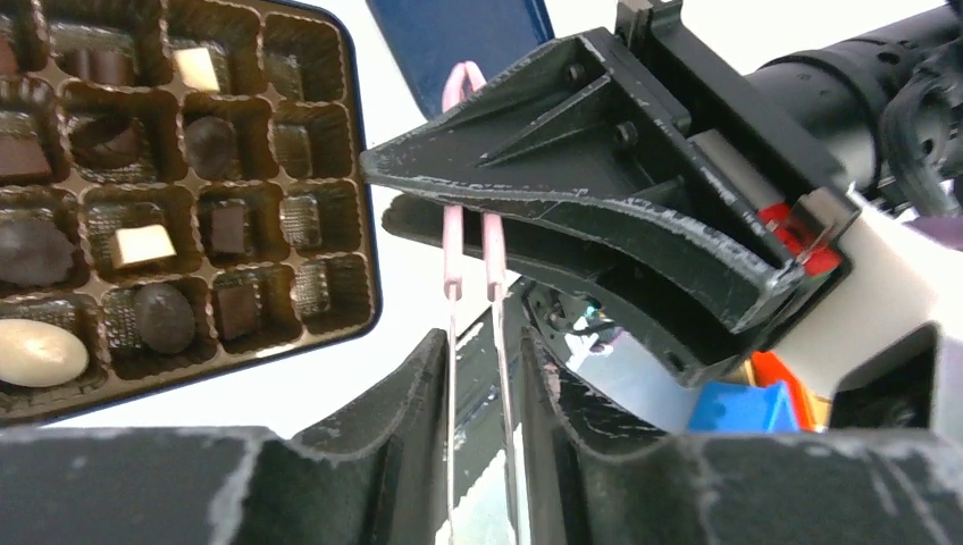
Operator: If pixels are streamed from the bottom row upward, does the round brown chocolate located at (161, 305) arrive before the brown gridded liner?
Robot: Yes.
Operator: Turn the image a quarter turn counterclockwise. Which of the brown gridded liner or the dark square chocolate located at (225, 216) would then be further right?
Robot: The dark square chocolate.
